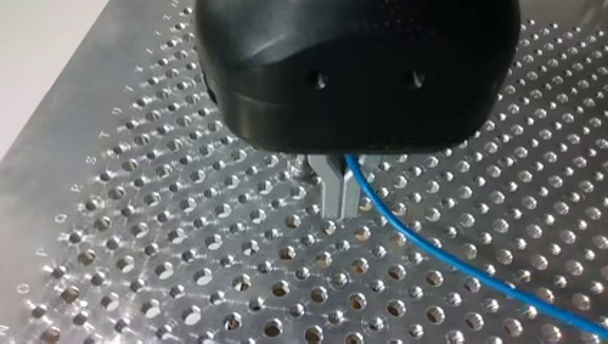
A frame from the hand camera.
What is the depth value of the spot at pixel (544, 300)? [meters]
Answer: Relative to the camera, the spot at pixel (544, 300) sits at a depth of 0.230 m.
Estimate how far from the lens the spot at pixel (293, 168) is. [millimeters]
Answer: The spot at pixel (293, 168) has a depth from the camera of 266 mm.
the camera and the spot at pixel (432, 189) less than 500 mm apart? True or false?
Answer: True
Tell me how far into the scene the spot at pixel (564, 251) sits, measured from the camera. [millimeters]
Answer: The spot at pixel (564, 251) is at a depth of 250 mm.
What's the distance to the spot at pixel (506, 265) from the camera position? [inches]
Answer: From the viewpoint of this photo, the spot at pixel (506, 265) is 9.5 in away.
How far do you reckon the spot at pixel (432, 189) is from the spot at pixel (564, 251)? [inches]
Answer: Going straight from the spot at pixel (432, 189) to the spot at pixel (564, 251) covers 3.2 in.
